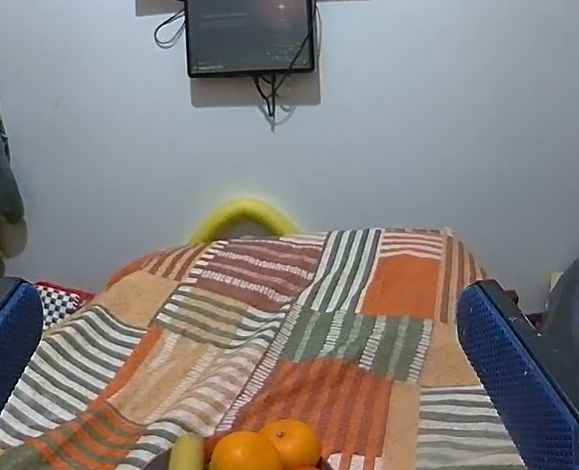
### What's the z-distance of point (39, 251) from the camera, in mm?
1762 mm.

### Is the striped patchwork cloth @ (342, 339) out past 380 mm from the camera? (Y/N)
Y.

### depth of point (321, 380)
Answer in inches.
24.3 in.

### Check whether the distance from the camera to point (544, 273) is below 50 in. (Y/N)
N.

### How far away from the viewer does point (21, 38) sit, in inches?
58.9 in.

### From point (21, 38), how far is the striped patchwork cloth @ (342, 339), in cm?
155.3 cm.

